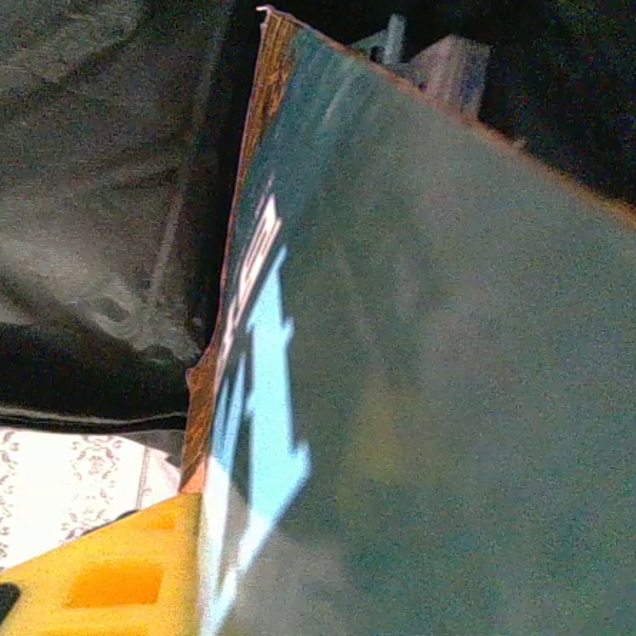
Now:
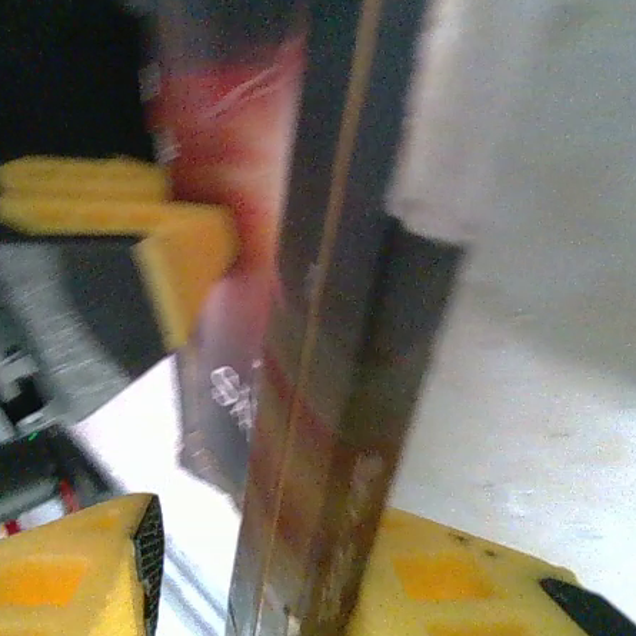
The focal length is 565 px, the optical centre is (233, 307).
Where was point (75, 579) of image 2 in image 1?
on the gripper
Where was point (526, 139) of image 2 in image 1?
out of view
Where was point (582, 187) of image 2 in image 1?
out of view
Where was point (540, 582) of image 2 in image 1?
on the gripper
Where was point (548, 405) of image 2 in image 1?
out of view
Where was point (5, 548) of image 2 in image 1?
on the gripper
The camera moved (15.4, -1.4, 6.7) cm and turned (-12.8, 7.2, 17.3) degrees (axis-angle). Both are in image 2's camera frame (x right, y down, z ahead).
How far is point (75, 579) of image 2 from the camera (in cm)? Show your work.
In image 1: it moves with the camera, so can't triangulate
Depth ≈ 6.8 cm
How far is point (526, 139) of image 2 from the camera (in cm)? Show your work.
In image 1: out of view, so can't triangulate
Depth ≈ 10.2 cm
